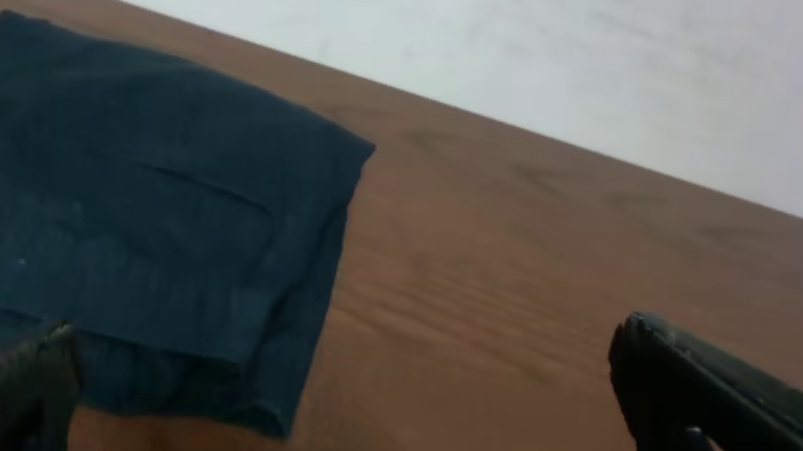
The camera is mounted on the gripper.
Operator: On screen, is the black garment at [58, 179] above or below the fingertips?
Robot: The black garment at [58, 179] appears above the fingertips in the shot.
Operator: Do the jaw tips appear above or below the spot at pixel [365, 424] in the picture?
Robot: The jaw tips appear above the spot at pixel [365, 424] in the picture.
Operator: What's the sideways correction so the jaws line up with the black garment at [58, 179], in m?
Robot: About 0.145 m left.
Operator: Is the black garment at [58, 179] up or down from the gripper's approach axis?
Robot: You'd move down.
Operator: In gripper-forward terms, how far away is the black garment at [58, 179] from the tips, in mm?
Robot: 173 mm.
